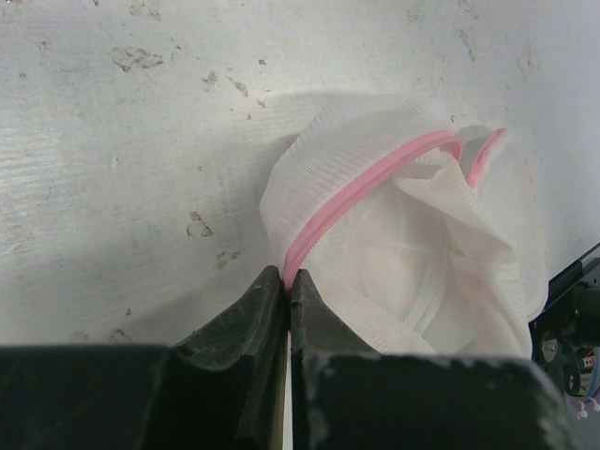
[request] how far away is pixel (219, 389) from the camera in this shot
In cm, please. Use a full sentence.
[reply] The z-distance from the camera to pixel (219, 389) is 4.5 cm.
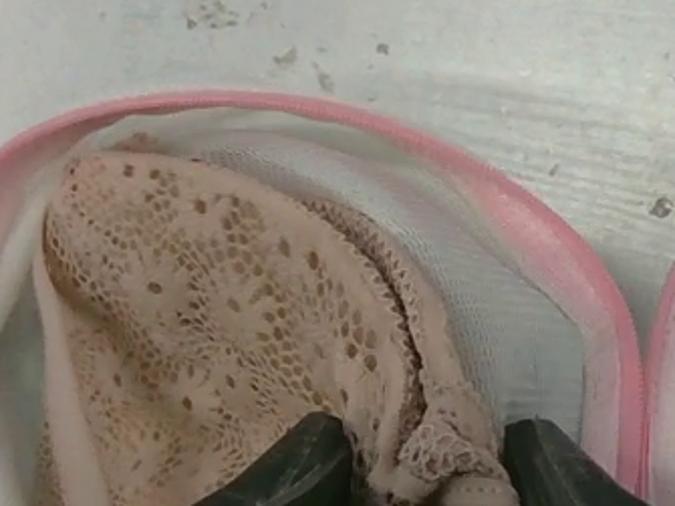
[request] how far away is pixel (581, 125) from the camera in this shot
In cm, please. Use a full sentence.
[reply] The z-distance from the camera to pixel (581, 125) is 22.8 cm.
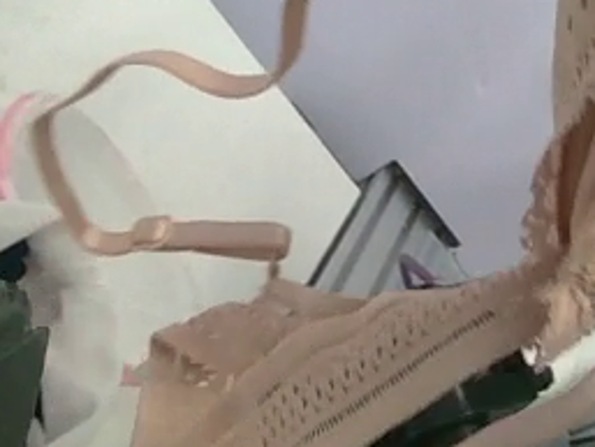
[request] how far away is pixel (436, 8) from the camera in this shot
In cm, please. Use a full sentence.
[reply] The z-distance from the camera to pixel (436, 8) is 75.0 cm.
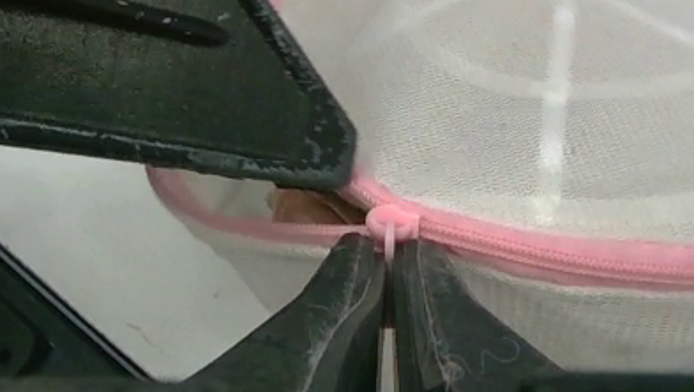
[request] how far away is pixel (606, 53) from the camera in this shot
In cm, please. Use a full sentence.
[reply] The z-distance from the camera to pixel (606, 53) is 16.4 cm.
